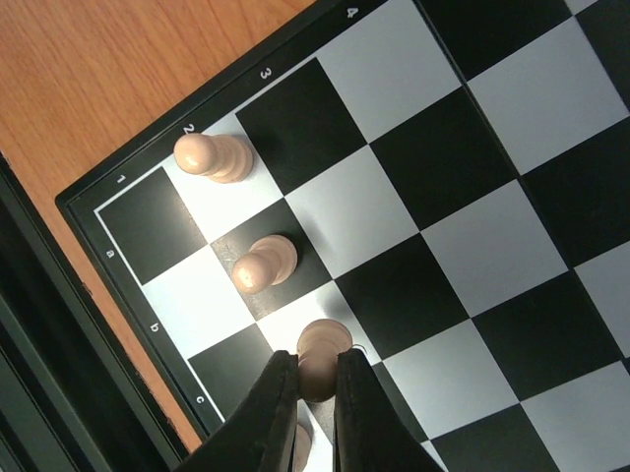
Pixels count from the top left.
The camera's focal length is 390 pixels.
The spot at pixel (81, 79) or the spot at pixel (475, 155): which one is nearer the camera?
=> The spot at pixel (475, 155)
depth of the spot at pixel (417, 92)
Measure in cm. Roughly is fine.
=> 11 cm
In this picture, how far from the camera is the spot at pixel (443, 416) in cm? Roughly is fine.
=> 13 cm
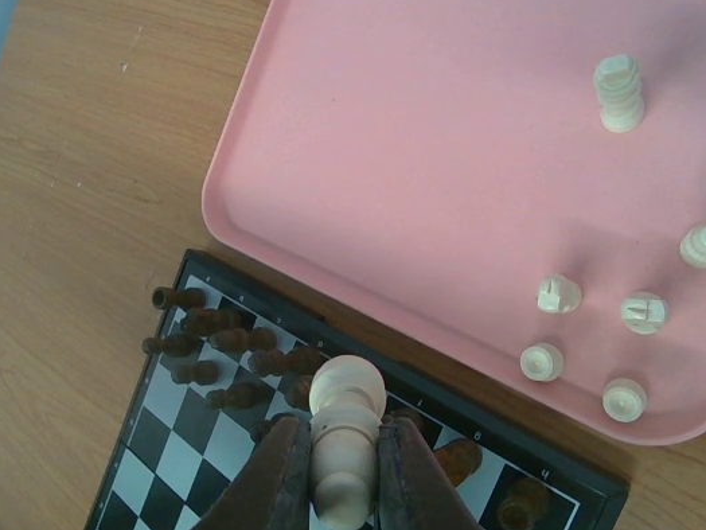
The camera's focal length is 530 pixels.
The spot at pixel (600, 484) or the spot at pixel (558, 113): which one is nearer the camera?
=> The spot at pixel (600, 484)
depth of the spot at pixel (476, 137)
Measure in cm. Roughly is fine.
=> 27 cm
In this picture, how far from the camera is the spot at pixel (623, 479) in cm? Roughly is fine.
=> 23 cm
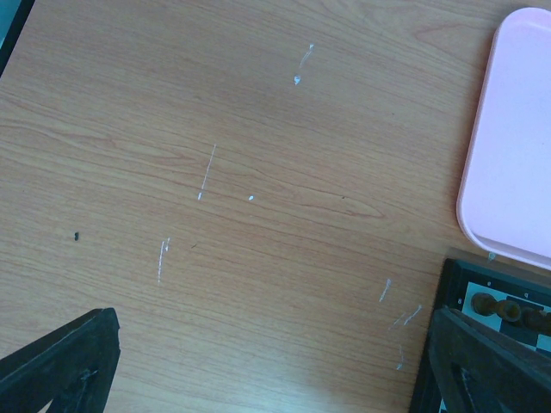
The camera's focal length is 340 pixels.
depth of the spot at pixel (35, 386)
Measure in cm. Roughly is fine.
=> 6 cm
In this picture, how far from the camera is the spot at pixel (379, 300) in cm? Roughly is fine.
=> 26 cm
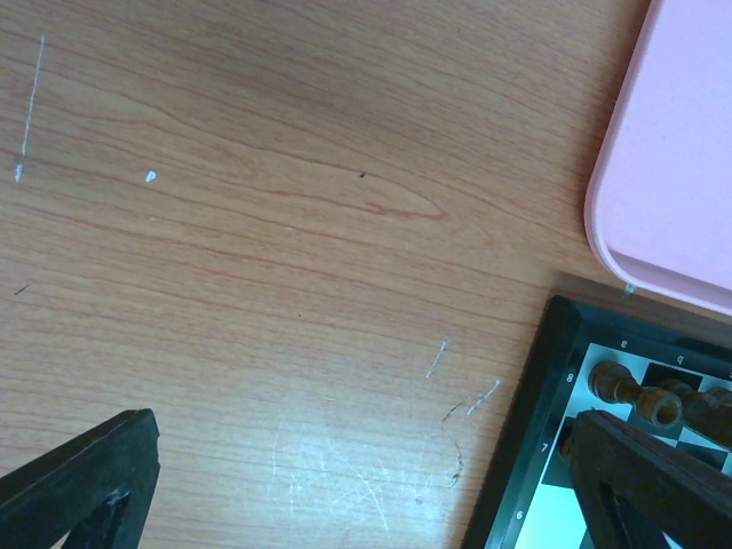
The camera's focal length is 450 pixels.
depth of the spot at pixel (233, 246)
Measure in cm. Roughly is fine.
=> 16 cm
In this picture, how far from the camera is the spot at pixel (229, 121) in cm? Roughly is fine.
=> 15 cm
